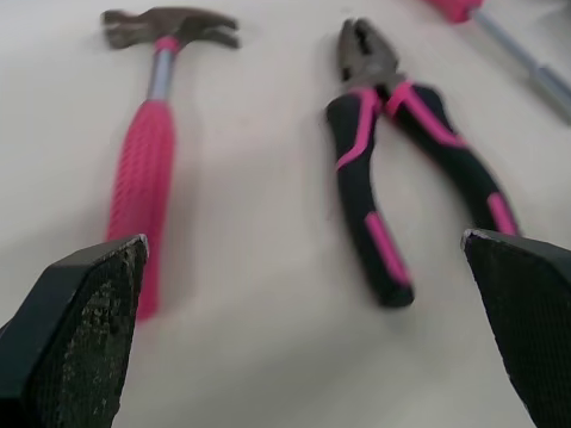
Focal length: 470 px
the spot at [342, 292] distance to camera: 164 millimetres.
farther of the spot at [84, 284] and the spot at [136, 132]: The spot at [136, 132].
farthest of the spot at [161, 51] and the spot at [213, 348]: The spot at [161, 51].
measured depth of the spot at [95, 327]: 73 millimetres.
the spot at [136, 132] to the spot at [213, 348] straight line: 96 millimetres.
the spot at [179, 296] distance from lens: 164 millimetres.
